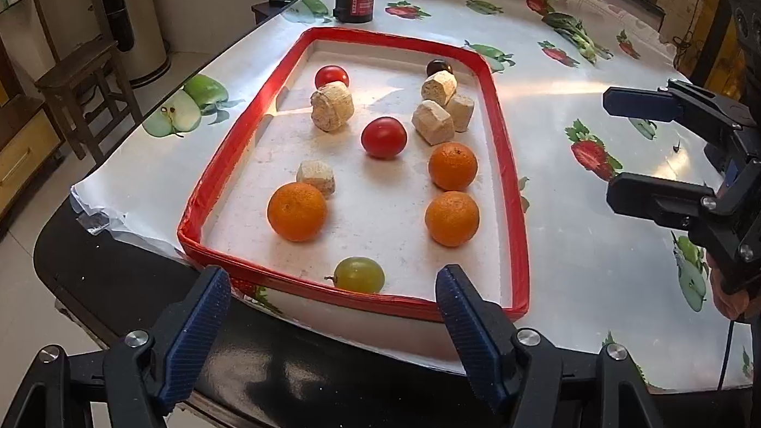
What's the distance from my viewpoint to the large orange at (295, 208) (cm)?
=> 19.1
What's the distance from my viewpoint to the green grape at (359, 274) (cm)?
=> 17.4
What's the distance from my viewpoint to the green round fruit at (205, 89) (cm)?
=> 30.5
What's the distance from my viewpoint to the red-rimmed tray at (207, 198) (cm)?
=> 20.8
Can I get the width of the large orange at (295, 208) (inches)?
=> 1.3
